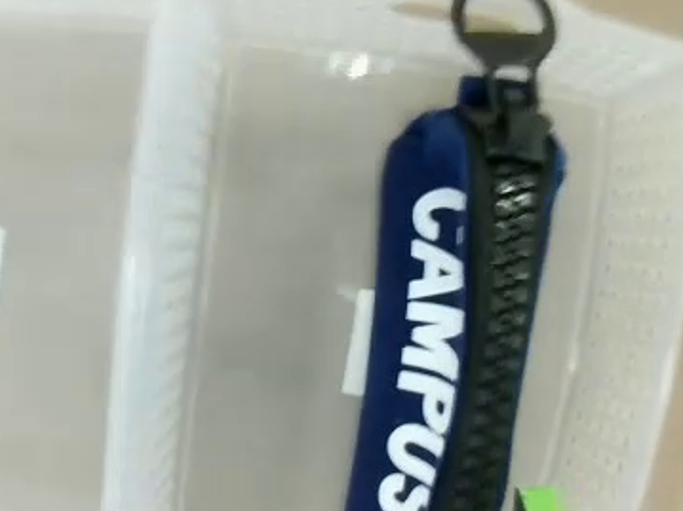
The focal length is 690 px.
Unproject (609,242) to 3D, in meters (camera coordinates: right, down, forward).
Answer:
(0.129, -0.008, 0.316)

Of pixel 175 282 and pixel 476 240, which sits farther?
pixel 175 282

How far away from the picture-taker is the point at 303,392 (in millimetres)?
320

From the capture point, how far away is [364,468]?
31.1 cm

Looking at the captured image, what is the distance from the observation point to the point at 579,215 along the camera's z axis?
0.33m

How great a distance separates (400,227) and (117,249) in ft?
0.43

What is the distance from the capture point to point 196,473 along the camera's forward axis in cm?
31.7

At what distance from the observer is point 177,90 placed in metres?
0.25

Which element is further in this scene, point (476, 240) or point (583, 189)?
point (583, 189)

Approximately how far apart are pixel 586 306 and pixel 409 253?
0.10 m

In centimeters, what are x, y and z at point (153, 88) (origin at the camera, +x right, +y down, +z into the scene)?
(-6.7, -6.2, 24.0)

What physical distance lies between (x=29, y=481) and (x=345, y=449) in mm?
161

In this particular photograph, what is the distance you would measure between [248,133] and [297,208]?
0.04 metres

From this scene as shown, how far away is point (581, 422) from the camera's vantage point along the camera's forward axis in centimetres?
31.4

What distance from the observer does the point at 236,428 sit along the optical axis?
0.32m

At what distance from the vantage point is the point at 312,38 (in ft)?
1.01

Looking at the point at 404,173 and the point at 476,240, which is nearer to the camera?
the point at 476,240
